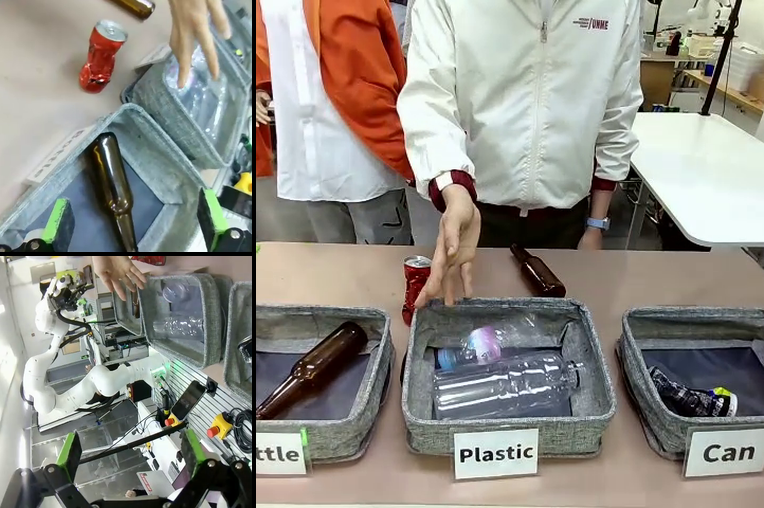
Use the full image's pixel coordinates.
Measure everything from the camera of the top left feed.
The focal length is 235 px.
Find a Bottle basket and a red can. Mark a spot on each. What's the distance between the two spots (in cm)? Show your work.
Bottle basket: at (151, 167), depth ≈ 40.3 cm
Red can: at (101, 57), depth ≈ 33.9 cm
Offset in the image plane ≈ 19.6 cm
Depth offset = 40.3 - 33.9 = 6.4 cm
Distance = √(offset in the image plane² + depth offset²) = √(19.6² + 6.4²) = 20.6 cm
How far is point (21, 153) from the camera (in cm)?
33.9
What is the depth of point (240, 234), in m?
0.085
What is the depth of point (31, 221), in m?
0.307
